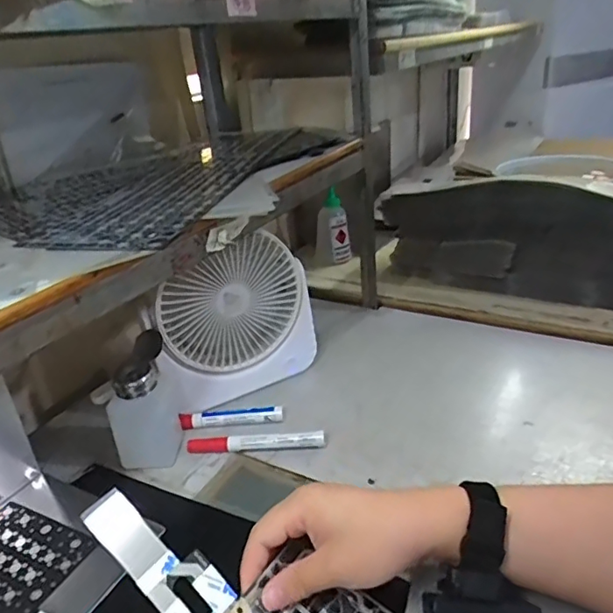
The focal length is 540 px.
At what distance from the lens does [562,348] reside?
667 mm

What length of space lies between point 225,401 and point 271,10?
406 mm

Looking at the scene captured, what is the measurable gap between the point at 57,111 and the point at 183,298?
28.1cm

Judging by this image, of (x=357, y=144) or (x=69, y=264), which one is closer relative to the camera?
(x=69, y=264)

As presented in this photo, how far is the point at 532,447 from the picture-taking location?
535mm

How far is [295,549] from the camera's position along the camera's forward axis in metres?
0.394

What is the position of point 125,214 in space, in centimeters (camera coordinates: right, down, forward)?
(-15.2, -7.7, 45.1)

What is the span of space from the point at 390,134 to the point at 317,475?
44.43 inches

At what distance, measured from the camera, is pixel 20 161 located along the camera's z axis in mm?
593

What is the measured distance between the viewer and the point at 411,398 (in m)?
0.606

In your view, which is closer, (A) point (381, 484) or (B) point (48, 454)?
(A) point (381, 484)

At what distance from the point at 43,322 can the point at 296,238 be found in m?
0.838

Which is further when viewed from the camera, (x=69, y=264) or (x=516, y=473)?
(x=516, y=473)

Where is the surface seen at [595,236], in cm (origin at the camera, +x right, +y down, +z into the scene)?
(41.1, -9.9, 76.5)

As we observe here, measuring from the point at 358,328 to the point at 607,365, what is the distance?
30.7cm

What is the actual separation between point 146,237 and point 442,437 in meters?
0.351

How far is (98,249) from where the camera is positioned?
382 millimetres

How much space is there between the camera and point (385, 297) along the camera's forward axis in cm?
86.2

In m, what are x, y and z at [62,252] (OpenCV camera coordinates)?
(-0.173, -0.038, 0.382)

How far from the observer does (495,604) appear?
0.341m

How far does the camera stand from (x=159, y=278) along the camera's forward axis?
40.4 cm

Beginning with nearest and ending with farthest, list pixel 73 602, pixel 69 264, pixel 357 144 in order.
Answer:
1. pixel 69 264
2. pixel 73 602
3. pixel 357 144

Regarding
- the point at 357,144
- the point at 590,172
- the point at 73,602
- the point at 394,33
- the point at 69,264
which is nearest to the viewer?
the point at 69,264
